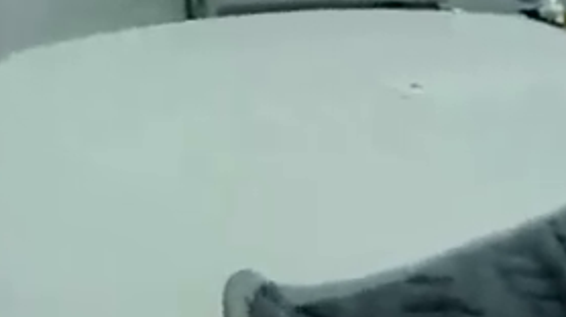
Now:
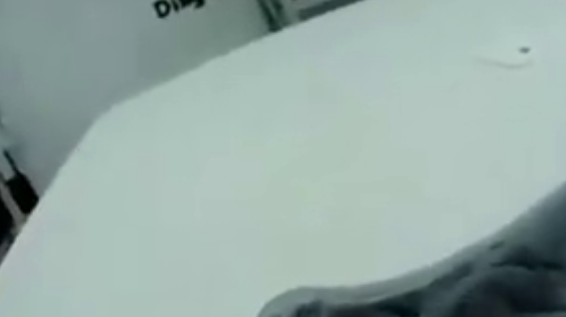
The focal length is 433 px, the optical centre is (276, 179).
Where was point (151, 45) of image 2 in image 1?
[70, 2]
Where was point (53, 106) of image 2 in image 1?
out of view
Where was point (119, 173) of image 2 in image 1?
[31, 107]
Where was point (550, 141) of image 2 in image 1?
[421, 157]
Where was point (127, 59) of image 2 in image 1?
[43, 9]
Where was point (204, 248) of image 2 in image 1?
[113, 178]
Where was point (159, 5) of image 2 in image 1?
out of view
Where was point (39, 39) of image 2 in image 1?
out of view
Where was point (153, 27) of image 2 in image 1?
out of view
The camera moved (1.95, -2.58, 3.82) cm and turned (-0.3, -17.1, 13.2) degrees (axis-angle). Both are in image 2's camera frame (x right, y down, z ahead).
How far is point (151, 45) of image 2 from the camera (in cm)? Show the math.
Same point in image 1: (70, 2)
Lens distortion: too large to triangulate
Depth by eye ≈ 230.7 cm
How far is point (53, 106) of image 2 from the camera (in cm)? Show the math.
Same point in image 1: out of view, so can't triangulate
Depth by eye ≈ 220.5 cm
